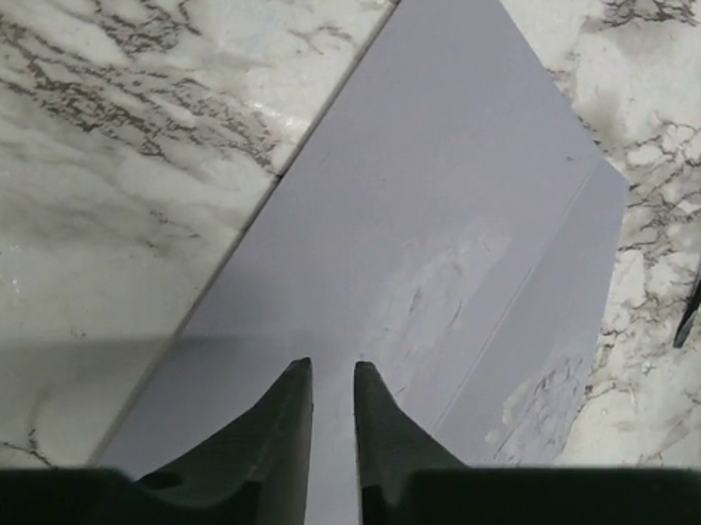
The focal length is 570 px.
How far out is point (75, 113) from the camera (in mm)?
139

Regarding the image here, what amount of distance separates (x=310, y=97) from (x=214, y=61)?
0.095 feet

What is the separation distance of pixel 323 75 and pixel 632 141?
151mm

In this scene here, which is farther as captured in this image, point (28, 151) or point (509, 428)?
point (509, 428)

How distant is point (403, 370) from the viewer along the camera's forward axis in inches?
8.08

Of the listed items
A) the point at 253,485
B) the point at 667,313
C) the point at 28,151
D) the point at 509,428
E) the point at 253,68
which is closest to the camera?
the point at 253,485

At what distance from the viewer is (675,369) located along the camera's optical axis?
0.999 feet

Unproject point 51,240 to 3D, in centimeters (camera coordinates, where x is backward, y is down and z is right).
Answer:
(-14.1, -0.5, -7.4)

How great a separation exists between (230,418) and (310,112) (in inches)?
3.77

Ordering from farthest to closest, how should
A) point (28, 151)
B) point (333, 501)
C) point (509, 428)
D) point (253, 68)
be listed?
point (509, 428) → point (333, 501) → point (253, 68) → point (28, 151)

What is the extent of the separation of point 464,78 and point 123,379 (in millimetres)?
144

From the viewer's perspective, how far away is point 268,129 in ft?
0.538

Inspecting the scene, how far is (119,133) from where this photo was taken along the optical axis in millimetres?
145

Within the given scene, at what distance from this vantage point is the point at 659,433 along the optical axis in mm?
310

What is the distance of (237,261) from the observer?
0.544ft

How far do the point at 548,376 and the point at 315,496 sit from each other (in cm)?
11.9

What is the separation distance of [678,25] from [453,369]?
178 mm

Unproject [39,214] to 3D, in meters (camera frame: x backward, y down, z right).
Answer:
(-0.139, -0.011, -0.075)

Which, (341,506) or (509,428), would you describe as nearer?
(341,506)

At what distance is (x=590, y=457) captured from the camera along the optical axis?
280 millimetres

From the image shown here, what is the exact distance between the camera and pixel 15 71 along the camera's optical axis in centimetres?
13.1

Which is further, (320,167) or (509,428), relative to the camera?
(509,428)

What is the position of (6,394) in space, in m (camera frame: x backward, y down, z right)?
(-0.142, 0.033, -0.087)
